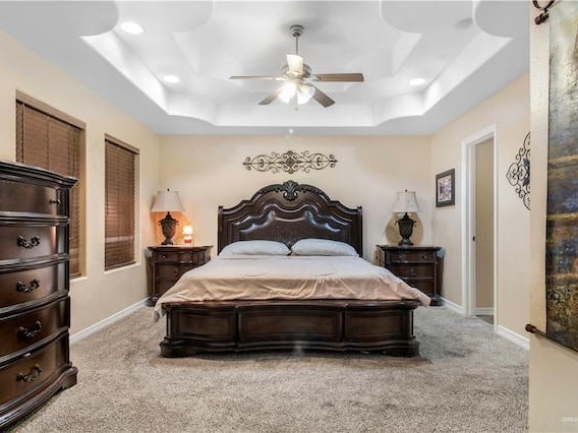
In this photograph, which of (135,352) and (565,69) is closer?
(565,69)

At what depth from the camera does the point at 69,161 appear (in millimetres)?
3403

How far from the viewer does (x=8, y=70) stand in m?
2.61

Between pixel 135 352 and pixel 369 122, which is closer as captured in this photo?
pixel 135 352

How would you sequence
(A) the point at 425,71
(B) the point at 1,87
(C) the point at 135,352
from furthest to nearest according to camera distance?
(A) the point at 425,71, (C) the point at 135,352, (B) the point at 1,87

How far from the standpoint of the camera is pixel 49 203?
2180mm

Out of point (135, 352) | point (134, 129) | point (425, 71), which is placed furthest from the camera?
point (134, 129)

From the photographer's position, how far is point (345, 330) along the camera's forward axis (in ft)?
9.54

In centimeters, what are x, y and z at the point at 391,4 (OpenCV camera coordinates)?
(65, -135, 228)

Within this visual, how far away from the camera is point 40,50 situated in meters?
2.81

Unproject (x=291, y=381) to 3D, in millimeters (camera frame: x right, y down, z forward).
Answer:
(19, 1123, 2449)

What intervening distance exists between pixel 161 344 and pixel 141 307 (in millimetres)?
1918

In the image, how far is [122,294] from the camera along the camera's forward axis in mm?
4242

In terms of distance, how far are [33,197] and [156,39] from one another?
1818 mm

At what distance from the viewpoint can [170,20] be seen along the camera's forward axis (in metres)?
2.57

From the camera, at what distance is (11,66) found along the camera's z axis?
104 inches

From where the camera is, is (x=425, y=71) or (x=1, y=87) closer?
(x=1, y=87)

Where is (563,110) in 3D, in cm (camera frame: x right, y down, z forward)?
(101, -39, 131)

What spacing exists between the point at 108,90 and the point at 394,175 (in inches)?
151

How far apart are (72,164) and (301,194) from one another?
9.31 ft

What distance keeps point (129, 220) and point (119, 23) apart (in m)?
2.46

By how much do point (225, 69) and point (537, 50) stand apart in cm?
309

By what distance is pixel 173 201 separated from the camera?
4.95 meters
